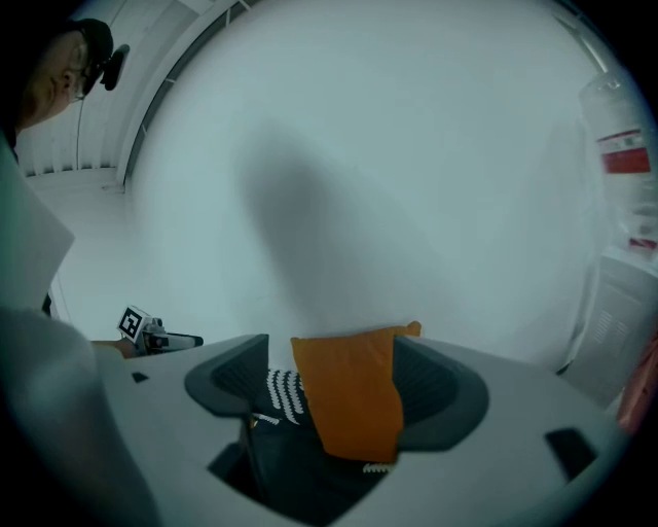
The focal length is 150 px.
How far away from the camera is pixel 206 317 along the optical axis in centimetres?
69.3

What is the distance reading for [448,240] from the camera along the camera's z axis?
30.8 centimetres

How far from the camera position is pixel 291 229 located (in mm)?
421

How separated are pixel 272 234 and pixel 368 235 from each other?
0.28 meters

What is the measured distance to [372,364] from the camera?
327mm

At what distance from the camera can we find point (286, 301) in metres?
0.49

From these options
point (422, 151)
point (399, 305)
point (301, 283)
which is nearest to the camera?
point (422, 151)

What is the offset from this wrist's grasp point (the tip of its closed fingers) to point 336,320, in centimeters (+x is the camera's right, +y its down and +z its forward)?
(2.9, 12.2, 34.1)

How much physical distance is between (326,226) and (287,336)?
16.36 inches

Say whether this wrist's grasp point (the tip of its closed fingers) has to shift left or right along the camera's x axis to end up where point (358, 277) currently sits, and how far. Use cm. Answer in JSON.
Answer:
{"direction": "right", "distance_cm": 8.2}

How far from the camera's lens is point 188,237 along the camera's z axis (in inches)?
23.53

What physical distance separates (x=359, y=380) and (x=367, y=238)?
0.35m

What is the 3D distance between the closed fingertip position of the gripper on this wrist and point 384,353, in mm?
306

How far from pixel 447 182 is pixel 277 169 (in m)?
0.44

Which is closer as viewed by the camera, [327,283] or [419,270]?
[419,270]

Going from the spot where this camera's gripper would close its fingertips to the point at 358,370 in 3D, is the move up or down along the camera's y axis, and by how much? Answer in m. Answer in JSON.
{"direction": "down", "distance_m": 0.214}

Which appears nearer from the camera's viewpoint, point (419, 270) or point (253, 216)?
point (419, 270)

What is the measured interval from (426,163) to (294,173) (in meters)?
0.33

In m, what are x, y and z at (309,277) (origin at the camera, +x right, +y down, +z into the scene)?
(-0.055, 0.044, 0.439)

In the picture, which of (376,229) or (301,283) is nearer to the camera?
(376,229)

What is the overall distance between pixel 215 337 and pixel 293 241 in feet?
2.57

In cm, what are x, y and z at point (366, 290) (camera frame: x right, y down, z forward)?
(9.8, 7.5, 39.8)

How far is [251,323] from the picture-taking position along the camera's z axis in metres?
0.58

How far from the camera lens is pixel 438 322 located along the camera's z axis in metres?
0.36

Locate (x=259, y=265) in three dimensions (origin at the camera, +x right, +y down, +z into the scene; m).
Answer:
(-0.231, 0.010, 0.489)

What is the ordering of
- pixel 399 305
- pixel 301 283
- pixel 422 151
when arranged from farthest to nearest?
pixel 301 283 > pixel 399 305 > pixel 422 151

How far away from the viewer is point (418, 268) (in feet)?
1.13
